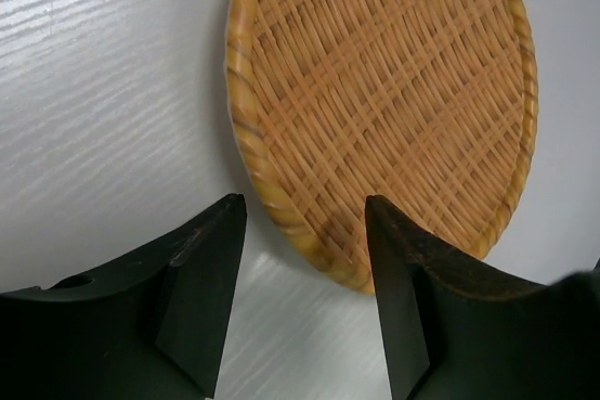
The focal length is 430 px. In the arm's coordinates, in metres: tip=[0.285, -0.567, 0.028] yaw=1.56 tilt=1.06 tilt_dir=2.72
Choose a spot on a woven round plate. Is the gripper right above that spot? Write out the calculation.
Woven round plate: pixel (380, 56)
Where the gripper would land: (300, 202)
Error right in the image ≈ 0.035 m
Error up in the image ≈ 0.055 m
Image right, in the arm's axes = (cos(yaw), sin(yaw)) = (cos(1.56), sin(1.56)) = (0.011, 1.000)
Image up, in the arm's axes = (-sin(yaw), cos(yaw)) = (-1.000, 0.011)
Move = error right * image right + error up * image up = 0.035 * (0.011, 1.000) + 0.055 * (-1.000, 0.011) = (-0.055, 0.036) m
Goal = tip + move = (0.285, -0.567) + (-0.055, 0.036) = (0.230, -0.531) m
Distance to move = sqrt((-0.055)^2 + 0.036^2) = 0.066 m
Lined up (within 0.02 m)? 0.066 >= 0.02, so no
